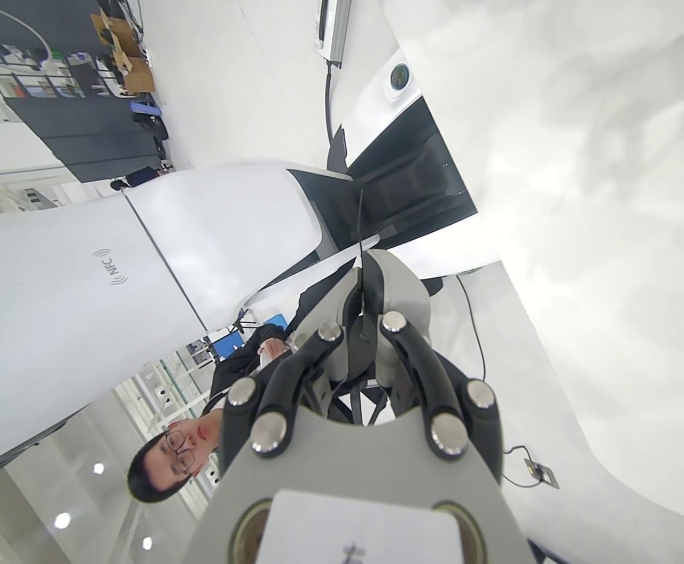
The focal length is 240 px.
- farther from lens, the spot at pixel (x=235, y=219) or the spot at pixel (x=168, y=405): The spot at pixel (x=168, y=405)
- depth reading for the spot at pixel (x=119, y=54): 301.0 cm
- the spot at pixel (x=114, y=98) rearward offset from the spot at pixel (x=457, y=31): 315.7 cm
- distance camera to the spot at pixel (x=220, y=213): 28.9 cm
